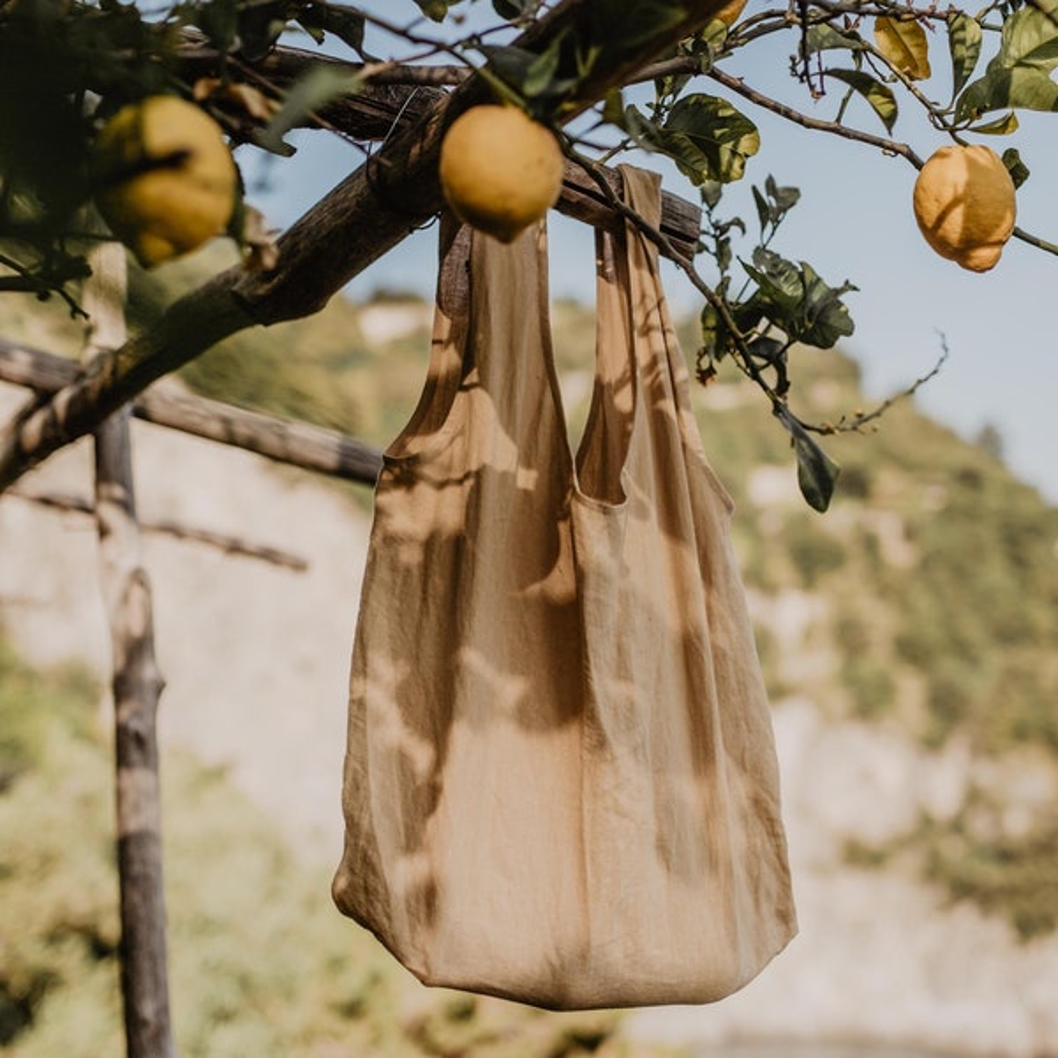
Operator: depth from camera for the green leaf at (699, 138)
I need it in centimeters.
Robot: 130.5 centimeters
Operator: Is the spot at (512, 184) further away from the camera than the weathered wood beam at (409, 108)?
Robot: No
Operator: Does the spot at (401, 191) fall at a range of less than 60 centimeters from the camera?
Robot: No
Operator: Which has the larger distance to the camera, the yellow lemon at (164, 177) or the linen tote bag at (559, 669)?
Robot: The linen tote bag
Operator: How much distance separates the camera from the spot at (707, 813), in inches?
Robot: 58.9 inches
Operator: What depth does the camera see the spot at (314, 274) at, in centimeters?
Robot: 131.4 centimeters
